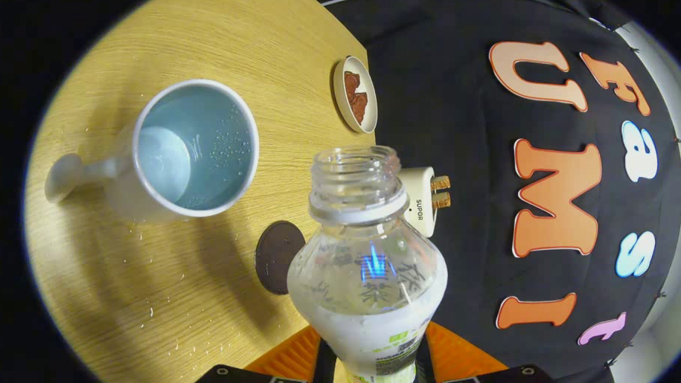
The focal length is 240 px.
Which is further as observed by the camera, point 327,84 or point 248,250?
point 327,84

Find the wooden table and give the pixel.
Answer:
(141,300)

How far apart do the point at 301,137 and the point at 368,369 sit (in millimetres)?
375

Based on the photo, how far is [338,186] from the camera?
7.6 centimetres

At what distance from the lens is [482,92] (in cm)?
58.0

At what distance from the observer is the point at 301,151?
1.289 feet

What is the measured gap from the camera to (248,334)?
0.24 meters

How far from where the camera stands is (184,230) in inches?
8.22

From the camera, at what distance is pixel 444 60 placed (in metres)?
0.62

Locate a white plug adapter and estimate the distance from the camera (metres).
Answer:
[425, 199], 0.387 metres

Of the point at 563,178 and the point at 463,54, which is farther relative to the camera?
the point at 463,54

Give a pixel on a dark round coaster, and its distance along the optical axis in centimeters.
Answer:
(276, 257), 31.5 centimeters

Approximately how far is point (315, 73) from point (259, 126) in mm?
211

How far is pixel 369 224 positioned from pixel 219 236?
0.23 m

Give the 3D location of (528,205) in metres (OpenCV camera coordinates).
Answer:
(0.512, 0.029, 0.529)

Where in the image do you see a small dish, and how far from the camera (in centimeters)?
(355,94), 54.3 centimeters

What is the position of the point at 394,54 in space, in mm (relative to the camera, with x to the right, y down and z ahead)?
(155, -544, 696)

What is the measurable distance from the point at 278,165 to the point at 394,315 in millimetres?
308

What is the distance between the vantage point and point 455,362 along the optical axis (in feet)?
0.24

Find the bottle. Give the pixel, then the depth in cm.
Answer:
(368, 270), 7.6 cm

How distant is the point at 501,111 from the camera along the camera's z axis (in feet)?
1.83

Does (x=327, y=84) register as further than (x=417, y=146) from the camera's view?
No

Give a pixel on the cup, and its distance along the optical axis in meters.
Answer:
[189, 151], 0.194 meters
